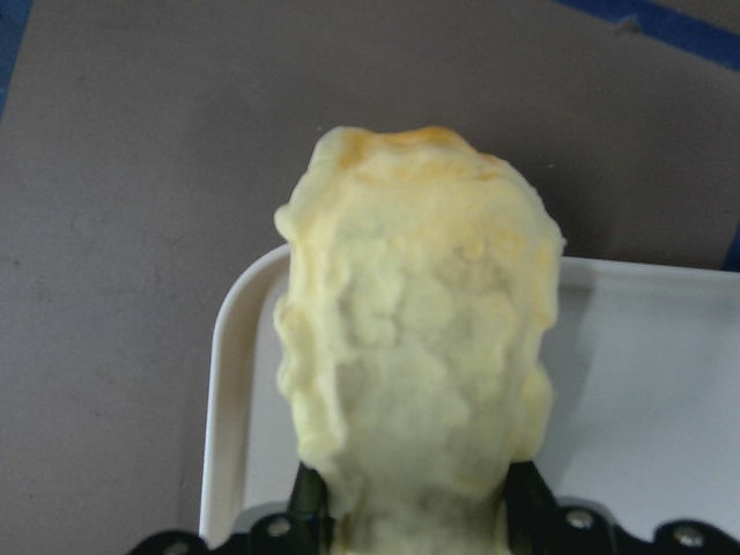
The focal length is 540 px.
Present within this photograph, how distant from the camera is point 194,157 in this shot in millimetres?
163

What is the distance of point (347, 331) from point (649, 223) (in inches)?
4.23

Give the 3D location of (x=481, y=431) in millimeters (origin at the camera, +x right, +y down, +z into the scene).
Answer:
(24, 34, 119)

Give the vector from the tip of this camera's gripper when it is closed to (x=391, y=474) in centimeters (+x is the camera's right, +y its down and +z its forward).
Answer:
(-0.8, -1.4, -4.2)

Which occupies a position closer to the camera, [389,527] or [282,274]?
[389,527]

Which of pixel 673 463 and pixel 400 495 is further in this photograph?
pixel 673 463

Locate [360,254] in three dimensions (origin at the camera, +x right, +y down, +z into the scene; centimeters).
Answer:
(-0.3, -0.5, 11.5)

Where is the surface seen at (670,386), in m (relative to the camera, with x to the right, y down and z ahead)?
(0.094, 0.034, 0.169)

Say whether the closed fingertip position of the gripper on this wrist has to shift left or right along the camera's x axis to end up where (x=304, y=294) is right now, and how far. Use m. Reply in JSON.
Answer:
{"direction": "left", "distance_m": 0.027}

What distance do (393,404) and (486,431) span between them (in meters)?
0.022

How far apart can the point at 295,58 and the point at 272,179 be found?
0.037 metres

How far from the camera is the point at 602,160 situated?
164mm

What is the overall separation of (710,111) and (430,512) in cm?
14.4

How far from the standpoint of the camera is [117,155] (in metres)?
0.163

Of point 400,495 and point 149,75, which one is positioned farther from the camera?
point 149,75

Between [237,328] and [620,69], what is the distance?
140mm

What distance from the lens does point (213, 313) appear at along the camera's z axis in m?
0.168

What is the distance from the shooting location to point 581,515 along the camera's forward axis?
11.0cm

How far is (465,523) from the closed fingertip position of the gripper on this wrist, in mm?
37

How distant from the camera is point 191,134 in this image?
0.533ft

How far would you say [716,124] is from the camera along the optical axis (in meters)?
0.164

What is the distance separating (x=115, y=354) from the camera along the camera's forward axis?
16.9 cm

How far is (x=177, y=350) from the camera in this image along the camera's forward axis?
0.555ft

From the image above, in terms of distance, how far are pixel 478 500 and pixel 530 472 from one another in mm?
17

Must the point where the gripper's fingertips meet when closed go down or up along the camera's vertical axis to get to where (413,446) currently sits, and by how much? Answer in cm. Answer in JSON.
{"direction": "up", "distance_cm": 2.1}
